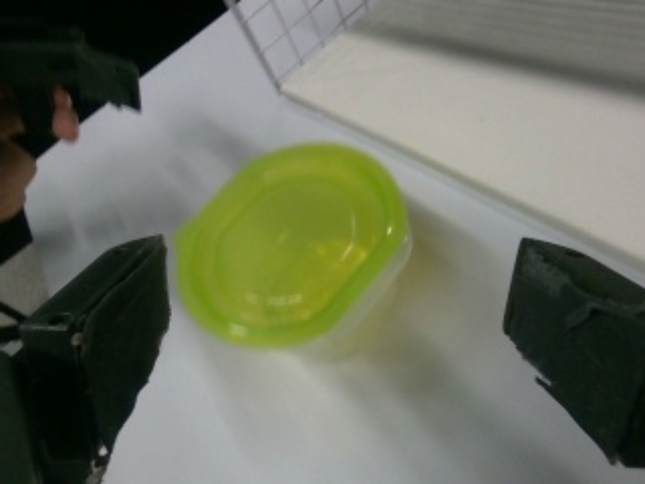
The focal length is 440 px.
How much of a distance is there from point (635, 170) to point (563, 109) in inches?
2.02

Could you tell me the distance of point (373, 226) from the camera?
0.178 m

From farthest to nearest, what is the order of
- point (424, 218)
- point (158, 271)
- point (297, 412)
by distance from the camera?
1. point (424, 218)
2. point (297, 412)
3. point (158, 271)

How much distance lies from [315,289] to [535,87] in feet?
0.578

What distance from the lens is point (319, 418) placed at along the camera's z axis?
20.0 centimetres

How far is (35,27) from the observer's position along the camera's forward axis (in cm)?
22.8

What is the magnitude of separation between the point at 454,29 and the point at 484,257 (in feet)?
0.585

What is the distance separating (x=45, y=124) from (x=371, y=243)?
20.9cm

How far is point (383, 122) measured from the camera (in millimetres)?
280

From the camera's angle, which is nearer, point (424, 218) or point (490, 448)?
point (490, 448)

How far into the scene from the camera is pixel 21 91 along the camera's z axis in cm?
23.4

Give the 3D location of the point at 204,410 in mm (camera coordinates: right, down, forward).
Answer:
(-61, 87, 222)

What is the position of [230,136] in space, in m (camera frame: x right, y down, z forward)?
(-0.076, -0.088, 0.358)

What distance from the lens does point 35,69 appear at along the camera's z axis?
8.55 inches

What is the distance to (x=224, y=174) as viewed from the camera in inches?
13.05

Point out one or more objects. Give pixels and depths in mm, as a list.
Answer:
- yellow-green lid (297,243): 192 mm

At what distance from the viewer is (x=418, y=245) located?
235 mm

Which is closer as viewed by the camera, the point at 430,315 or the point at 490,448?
the point at 490,448
